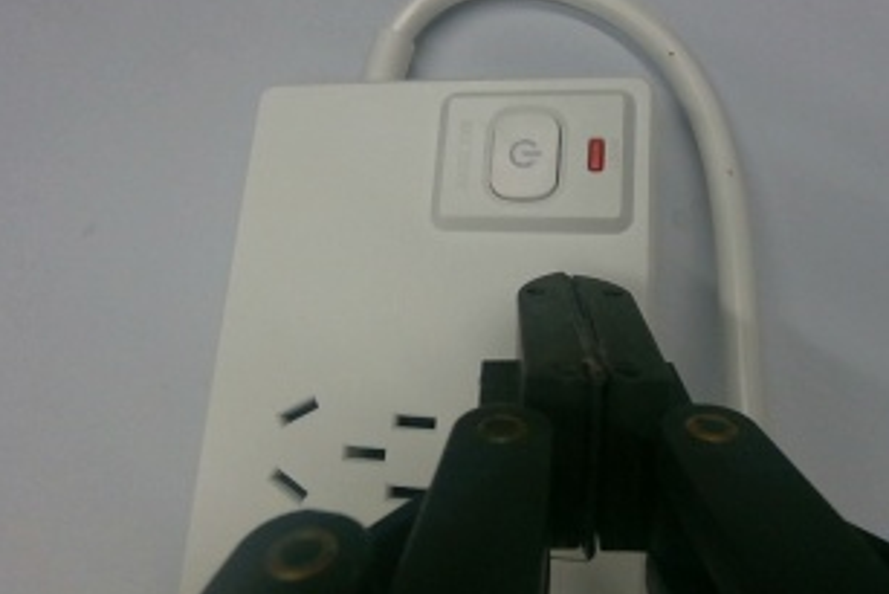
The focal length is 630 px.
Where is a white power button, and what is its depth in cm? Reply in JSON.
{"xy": [525, 137], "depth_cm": 12.4}
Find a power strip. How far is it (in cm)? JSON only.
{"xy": [441, 189], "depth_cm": 12.4}
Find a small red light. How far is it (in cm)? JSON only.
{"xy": [597, 140], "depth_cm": 12.2}
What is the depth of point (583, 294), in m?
0.09
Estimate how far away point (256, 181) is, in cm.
13.2
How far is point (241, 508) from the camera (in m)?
0.12
